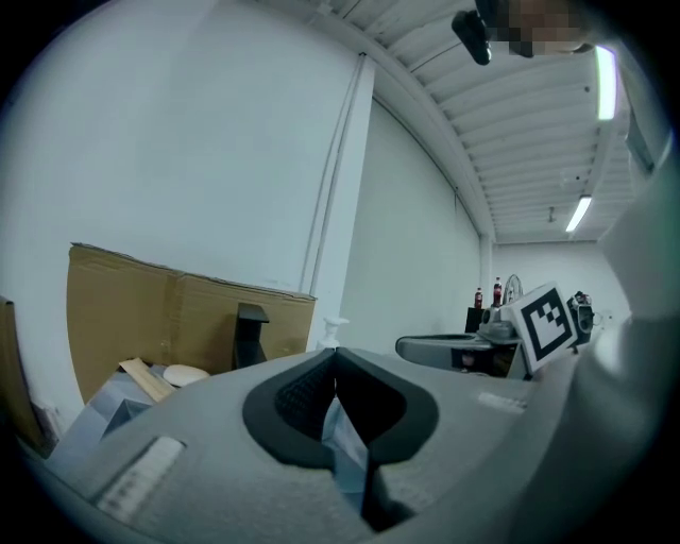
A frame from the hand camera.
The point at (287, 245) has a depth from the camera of 0.40 m.
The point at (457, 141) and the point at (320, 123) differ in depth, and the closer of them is the point at (320, 123).
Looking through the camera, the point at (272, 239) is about 0.37 m away.
